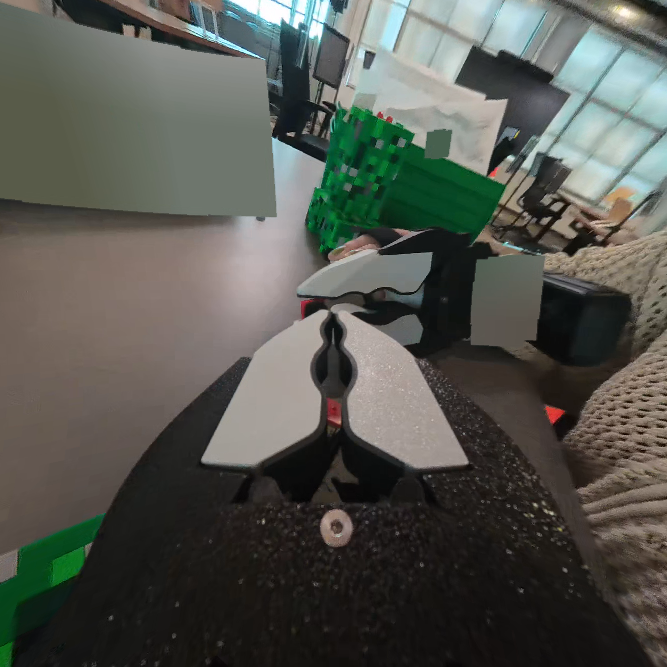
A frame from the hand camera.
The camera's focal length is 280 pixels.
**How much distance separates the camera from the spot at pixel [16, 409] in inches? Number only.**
5.2

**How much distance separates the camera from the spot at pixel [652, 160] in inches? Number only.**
176.9

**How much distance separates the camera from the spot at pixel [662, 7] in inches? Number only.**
136.4

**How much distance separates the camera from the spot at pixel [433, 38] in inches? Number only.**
191.8

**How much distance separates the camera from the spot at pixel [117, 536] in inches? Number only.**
2.0

